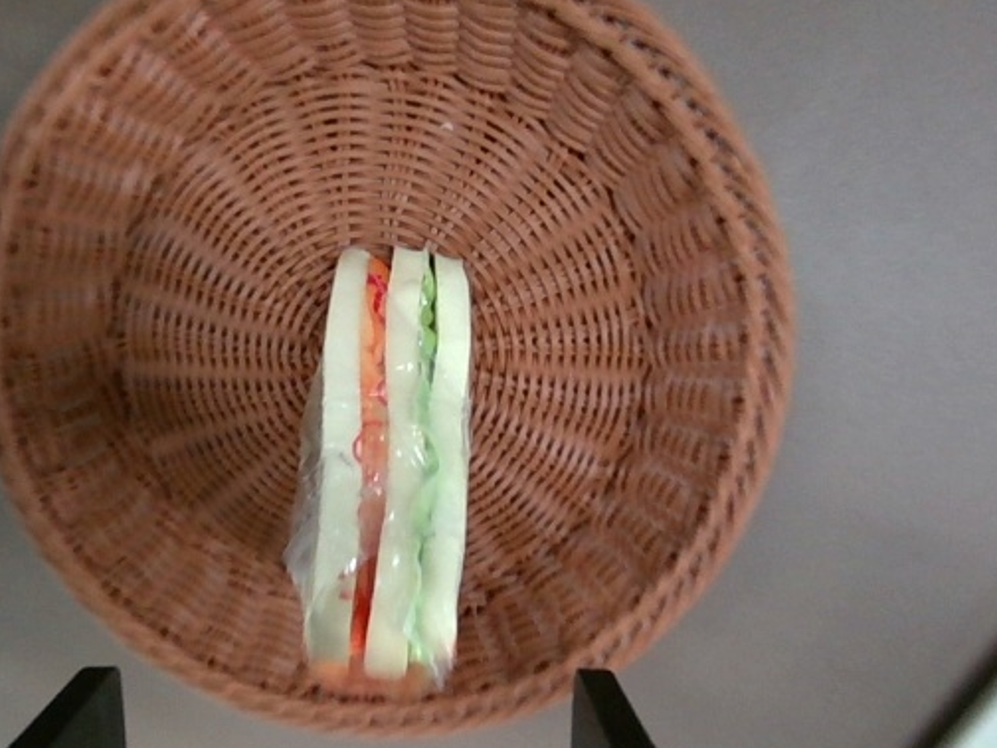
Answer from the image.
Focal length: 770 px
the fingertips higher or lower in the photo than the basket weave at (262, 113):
Lower.
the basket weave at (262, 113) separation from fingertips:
0.219m.
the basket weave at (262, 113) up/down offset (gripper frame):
Up by 0.151m.
